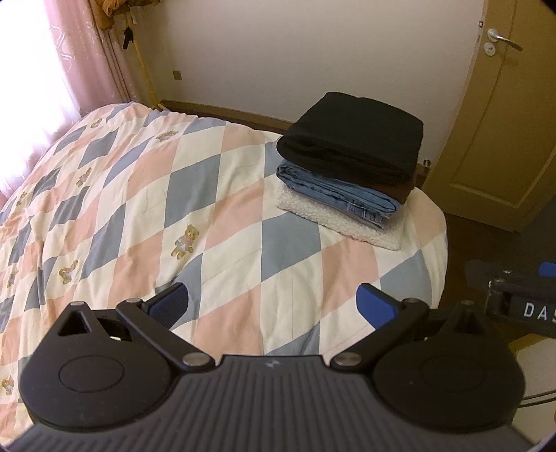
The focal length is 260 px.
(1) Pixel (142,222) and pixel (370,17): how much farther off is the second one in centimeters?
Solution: by 34.4 cm
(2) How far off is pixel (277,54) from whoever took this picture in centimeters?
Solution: That's 129.9 cm.
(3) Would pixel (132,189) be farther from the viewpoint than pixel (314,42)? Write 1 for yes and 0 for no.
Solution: 0
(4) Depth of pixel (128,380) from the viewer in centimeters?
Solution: Depth: 4.8 cm.
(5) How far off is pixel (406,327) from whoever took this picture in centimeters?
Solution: I'd estimate 7.3 cm.
